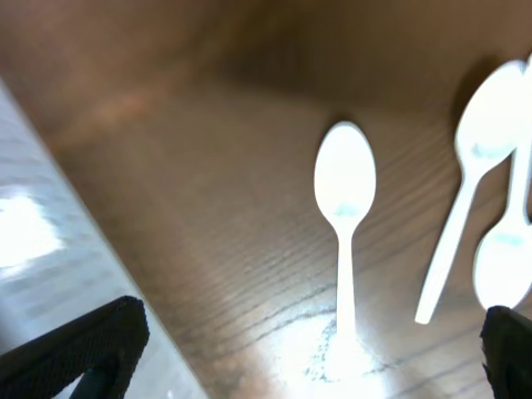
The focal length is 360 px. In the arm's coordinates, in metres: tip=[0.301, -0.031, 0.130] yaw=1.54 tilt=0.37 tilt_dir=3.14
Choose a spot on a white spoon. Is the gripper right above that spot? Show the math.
White spoon: at (508, 256)
Where the gripper would land: (314, 239)
Gap right in the image ≈ 0.126 m
Gap up in the image ≈ -0.010 m
Image right, in the arm's axes = (cos(yaw), sin(yaw)) = (cos(1.54), sin(1.54)) = (0.031, 1.000)
Image up, in the arm's axes = (-sin(yaw), cos(yaw)) = (-1.000, 0.031)
Move = gap right × image right + gap up × image up = 0.126 × (0.031, 1.000) + (-0.010) × (-1.000, 0.031) = (0.014, 0.126) m
Target = tip + move = (0.301, -0.031) + (0.014, 0.126) = (0.315, 0.095) m
Distance to move = √(0.014² + 0.126²) = 0.127 m
Lined up (within 0.02 m)? 0.127 ≥ 0.02, so no
